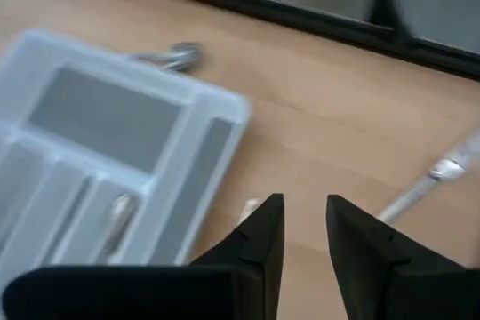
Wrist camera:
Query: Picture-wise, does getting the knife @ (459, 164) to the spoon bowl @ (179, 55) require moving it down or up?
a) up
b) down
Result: a
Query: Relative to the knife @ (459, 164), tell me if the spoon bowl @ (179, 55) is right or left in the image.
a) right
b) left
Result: b
